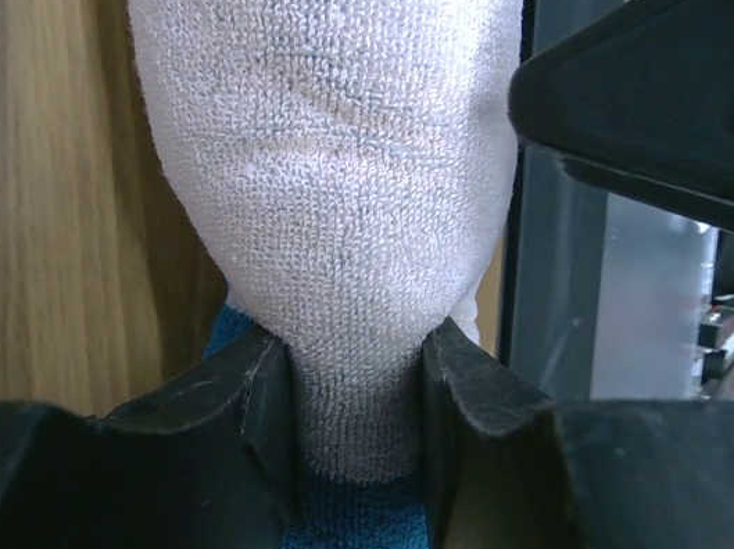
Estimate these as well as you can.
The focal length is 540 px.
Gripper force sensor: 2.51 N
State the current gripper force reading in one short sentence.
The gripper force sensor reads 2.51 N.

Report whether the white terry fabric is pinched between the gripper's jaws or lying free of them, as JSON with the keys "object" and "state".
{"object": "white terry fabric", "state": "pinched between the jaws"}

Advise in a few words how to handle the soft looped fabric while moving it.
Grip firmly, lift slowly, avoid snagging loops.

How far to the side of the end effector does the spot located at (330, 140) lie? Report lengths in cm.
left by 0.3

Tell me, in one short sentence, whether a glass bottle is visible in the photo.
No, there is no glass bottle in view.

